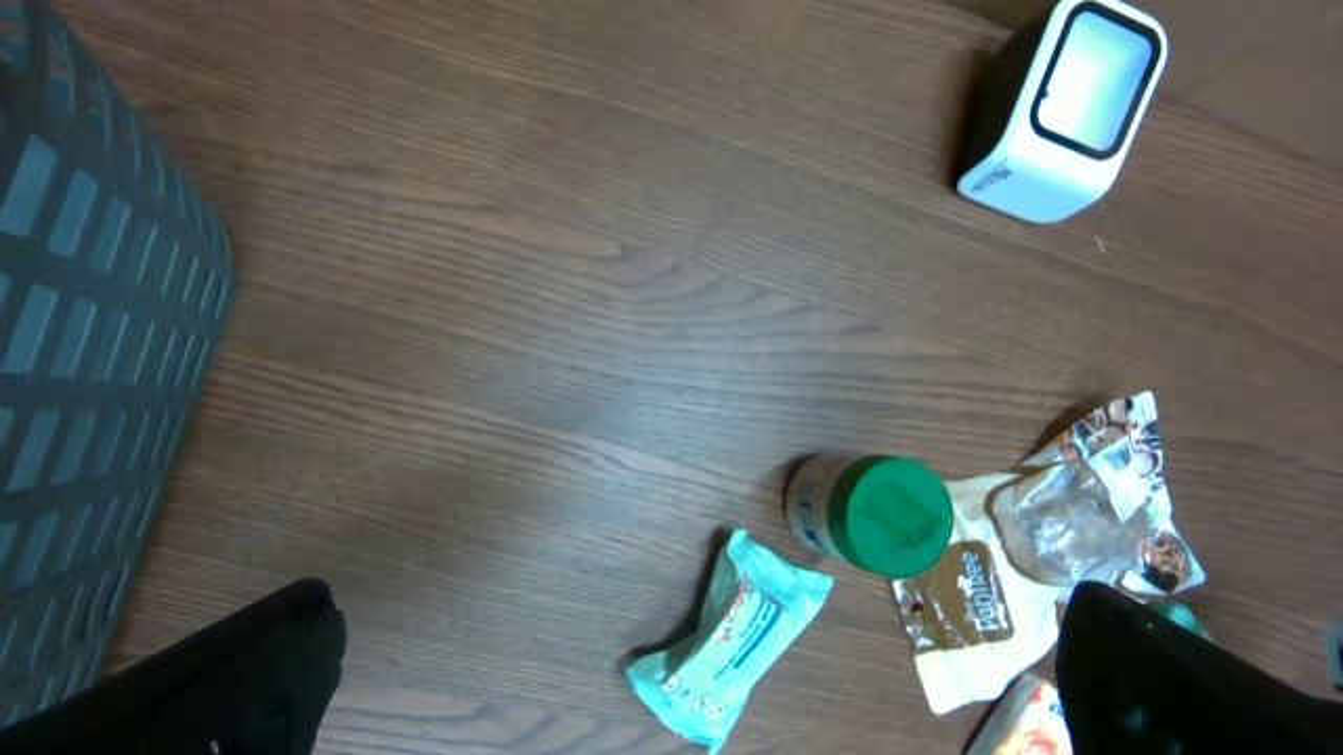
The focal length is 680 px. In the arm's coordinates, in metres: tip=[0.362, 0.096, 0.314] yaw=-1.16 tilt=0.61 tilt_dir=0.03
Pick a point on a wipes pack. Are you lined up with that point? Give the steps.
Wipes pack: at (693, 680)
Spot straight below the gripper: (537, 488)
Error right in the image ≈ 0.089 m
Error up in the image ≈ -0.106 m
Image right, in the arm's axes = (cos(yaw), sin(yaw)) = (cos(-1.16), sin(-1.16)) = (0.399, -0.917)
Image up, in the arm's axes = (-sin(yaw), cos(yaw)) = (0.917, 0.399)
Move = error right · image right + error up · image up = 0.089 · (0.399, -0.917) + (-0.106) · (0.917, 0.399) = (-0.062, -0.124) m
Goal = tip + move = (0.362, 0.096) + (-0.062, -0.124) = (0.300, -0.028) m
Length of the move = √((-0.062)² + (-0.124)²) = 0.139 m
Lined up (within 0.02 m)? 0.139 ≥ 0.02, so no
